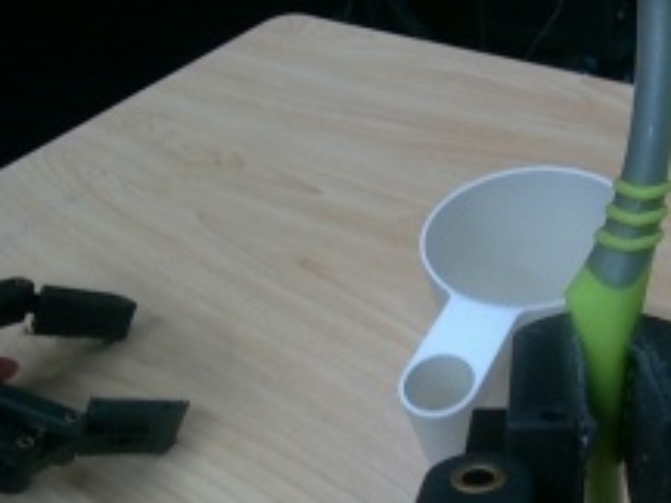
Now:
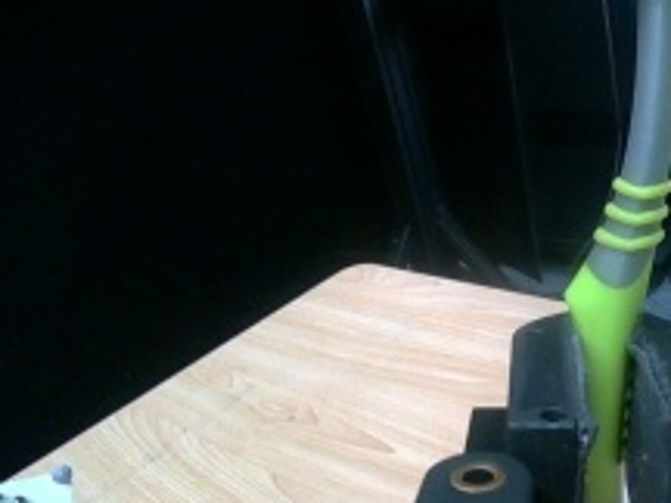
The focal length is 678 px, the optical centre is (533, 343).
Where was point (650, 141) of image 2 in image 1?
moved
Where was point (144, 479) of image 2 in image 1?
[65, 217]
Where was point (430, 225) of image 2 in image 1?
[374, 1]
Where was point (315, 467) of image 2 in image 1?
[242, 207]
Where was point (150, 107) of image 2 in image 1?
out of view
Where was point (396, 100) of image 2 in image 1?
out of view
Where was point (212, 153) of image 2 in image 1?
out of view
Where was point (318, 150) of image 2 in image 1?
out of view
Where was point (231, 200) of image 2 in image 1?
out of view
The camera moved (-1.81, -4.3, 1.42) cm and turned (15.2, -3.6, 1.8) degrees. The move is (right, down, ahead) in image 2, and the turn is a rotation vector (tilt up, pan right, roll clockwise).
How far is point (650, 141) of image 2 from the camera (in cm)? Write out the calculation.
In image 1: it moved, so can't triangulate
Depth ≈ 9.0 cm
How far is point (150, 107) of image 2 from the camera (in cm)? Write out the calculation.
In image 1: out of view, so can't triangulate
Depth ≈ 109.2 cm
